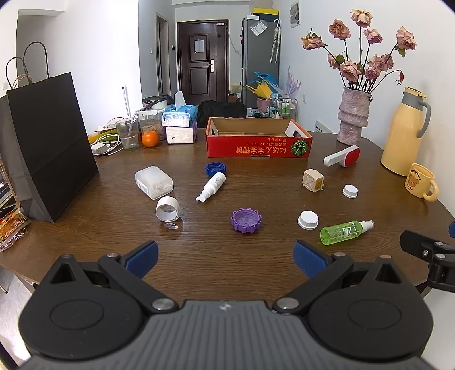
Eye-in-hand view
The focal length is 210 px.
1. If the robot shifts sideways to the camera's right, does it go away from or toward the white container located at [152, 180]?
away from
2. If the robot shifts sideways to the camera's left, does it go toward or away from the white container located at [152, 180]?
toward
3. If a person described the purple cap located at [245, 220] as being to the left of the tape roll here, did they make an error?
yes
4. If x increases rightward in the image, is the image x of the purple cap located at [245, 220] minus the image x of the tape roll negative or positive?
positive
